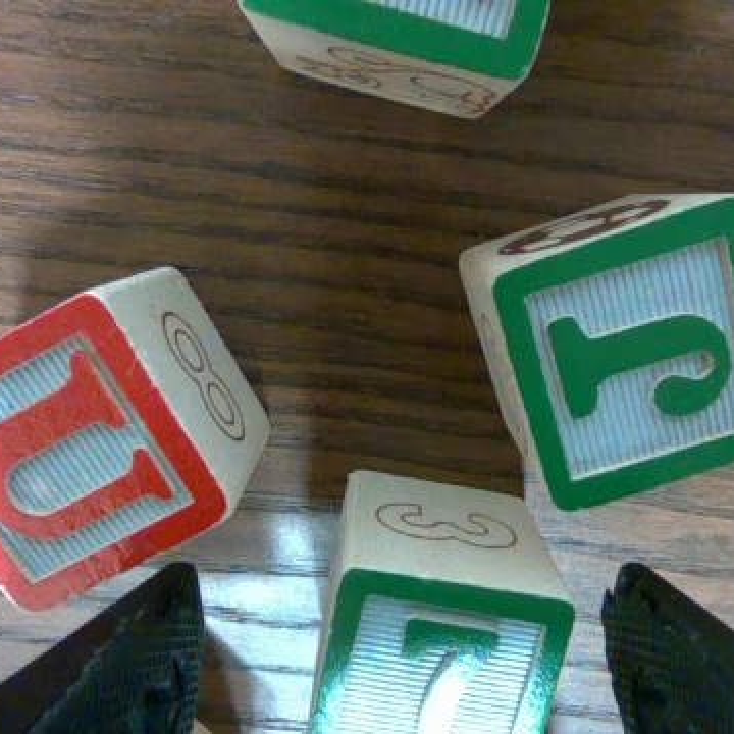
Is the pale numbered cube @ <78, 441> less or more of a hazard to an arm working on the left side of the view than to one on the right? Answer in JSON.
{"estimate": "more"}
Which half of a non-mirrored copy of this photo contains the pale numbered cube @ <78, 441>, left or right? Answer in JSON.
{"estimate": "left"}
